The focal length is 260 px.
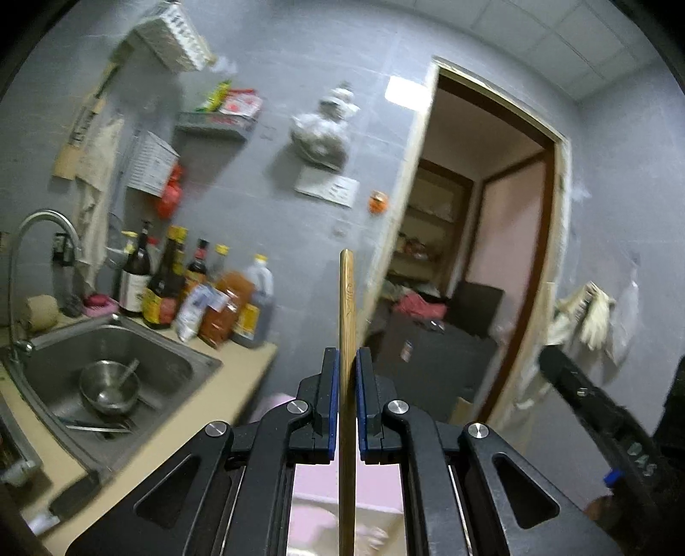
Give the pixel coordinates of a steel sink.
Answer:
(107,364)

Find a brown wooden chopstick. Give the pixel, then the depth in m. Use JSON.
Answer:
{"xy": [346, 299], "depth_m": 0.138}

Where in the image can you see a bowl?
(109, 385)

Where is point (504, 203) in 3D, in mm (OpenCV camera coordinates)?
(1122, -595, 1520)

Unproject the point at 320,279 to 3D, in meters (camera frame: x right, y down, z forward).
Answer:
(-0.068, -0.027, 0.775)

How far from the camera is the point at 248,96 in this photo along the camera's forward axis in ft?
2.12

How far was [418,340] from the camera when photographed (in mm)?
1221

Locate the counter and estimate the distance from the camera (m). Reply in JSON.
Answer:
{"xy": [205, 410], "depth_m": 0.361}

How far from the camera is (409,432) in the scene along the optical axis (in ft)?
0.21

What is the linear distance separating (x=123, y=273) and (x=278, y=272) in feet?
1.52

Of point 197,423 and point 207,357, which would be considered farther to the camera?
point 207,357

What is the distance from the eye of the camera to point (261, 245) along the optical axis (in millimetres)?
752

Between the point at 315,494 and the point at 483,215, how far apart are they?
2.09 metres

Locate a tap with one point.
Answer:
(49, 213)

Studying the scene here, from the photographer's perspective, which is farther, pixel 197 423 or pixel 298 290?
pixel 298 290

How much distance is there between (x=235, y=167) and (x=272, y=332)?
1.779ft

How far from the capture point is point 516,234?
4.365 ft

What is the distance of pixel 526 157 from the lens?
49.85 inches

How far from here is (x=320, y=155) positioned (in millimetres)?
673

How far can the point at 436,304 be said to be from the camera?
186.3 centimetres

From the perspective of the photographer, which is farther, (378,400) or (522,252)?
(522,252)

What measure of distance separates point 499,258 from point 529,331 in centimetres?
74.9

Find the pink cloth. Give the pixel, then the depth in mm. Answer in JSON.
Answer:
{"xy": [312, 483], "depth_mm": 288}
